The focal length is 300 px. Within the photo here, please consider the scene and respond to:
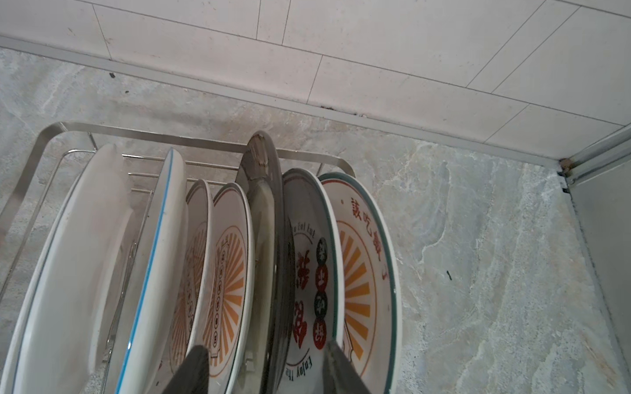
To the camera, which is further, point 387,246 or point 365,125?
point 365,125

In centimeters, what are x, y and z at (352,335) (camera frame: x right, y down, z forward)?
(2.2, 8.5, 20.3)

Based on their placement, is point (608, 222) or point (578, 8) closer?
point (578, 8)

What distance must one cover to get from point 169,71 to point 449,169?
469 millimetres

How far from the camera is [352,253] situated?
224 millimetres

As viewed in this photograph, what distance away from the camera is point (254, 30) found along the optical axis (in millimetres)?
399

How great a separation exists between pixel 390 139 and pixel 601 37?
24.2cm

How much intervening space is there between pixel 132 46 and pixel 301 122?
290 millimetres

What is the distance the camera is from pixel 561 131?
54.1 centimetres

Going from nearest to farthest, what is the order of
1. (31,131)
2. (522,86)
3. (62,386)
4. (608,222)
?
(62,386), (31,131), (522,86), (608,222)

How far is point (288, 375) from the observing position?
0.222m

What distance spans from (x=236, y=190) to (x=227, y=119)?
0.233 meters

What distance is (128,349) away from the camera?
0.120 metres

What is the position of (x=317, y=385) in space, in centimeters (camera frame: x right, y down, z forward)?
(0.0, 10.4, 17.9)

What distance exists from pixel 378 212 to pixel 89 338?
189mm

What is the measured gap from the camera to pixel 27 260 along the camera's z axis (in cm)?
27.5

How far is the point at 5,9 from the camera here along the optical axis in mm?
359

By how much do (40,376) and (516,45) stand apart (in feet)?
1.785

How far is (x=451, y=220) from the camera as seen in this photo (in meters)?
0.460

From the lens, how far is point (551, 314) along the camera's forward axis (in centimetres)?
44.2

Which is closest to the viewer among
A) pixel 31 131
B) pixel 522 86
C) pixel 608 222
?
pixel 31 131

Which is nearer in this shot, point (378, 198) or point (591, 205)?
point (378, 198)

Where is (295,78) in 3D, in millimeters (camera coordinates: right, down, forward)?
(-35, -174, 466)
